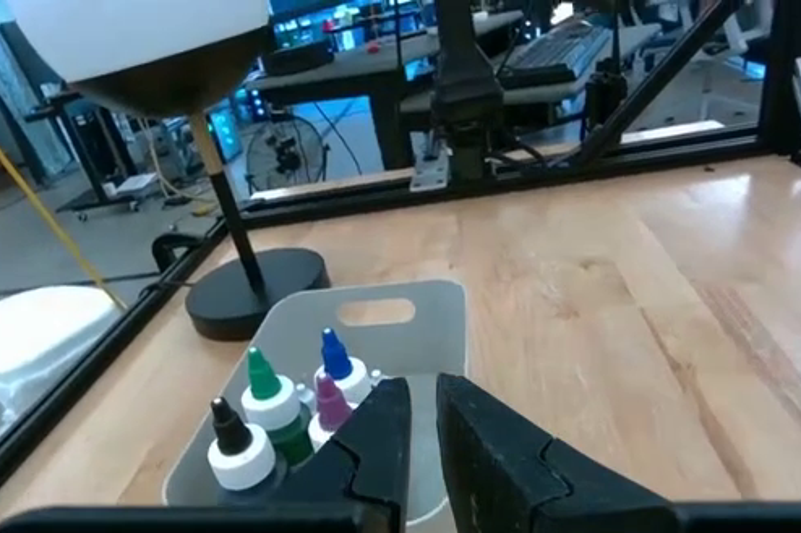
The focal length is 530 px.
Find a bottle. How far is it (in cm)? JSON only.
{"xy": [247, 467], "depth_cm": 22.8}
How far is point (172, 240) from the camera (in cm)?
72.9
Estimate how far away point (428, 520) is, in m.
0.206
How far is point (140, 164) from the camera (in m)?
4.957
